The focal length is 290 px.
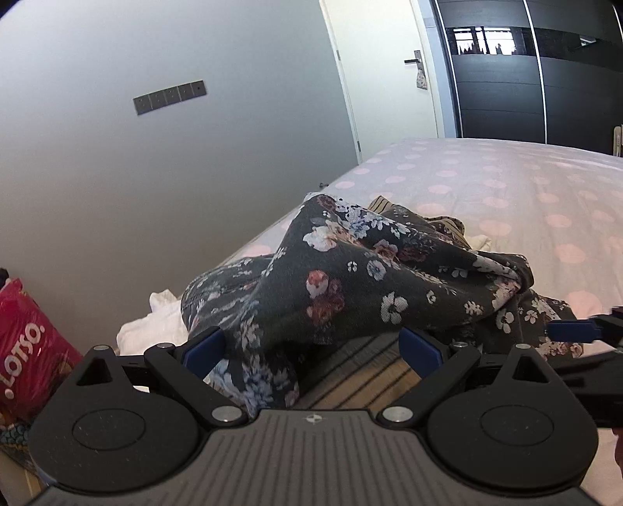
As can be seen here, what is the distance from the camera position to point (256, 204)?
160.6cm

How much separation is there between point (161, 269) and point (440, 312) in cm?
130.0

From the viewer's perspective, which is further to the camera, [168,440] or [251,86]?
[251,86]

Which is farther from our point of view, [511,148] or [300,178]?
[300,178]

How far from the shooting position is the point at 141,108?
98.4cm

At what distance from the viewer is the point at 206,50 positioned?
113.7 centimetres

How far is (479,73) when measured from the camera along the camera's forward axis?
1581 mm

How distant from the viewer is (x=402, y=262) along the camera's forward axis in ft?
0.64

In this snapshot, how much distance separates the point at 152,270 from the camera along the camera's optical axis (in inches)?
46.26

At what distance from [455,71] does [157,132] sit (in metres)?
2.07

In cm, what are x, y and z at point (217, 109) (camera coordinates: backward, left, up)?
(-128.7, 48.4, 77.5)

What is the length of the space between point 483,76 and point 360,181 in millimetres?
1725

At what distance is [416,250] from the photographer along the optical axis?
0.629 ft

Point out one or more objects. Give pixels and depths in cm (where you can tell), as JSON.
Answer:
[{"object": "red bag", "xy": [27, 350]}, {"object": "dark floral garment", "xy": [370, 280], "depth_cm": 15.5}, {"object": "bed", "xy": [506, 187], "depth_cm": 65.9}, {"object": "grey wall", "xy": [155, 175], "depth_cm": 111.7}, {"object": "door", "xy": [381, 70], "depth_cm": 189.1}, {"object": "tan striped garment", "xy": [362, 373], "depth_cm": 17.2}]

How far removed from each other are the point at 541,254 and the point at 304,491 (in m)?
0.55

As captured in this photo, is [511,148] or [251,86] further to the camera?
[251,86]

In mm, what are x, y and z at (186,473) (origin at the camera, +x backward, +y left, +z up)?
(-39, 23, -39)

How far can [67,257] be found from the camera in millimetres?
847
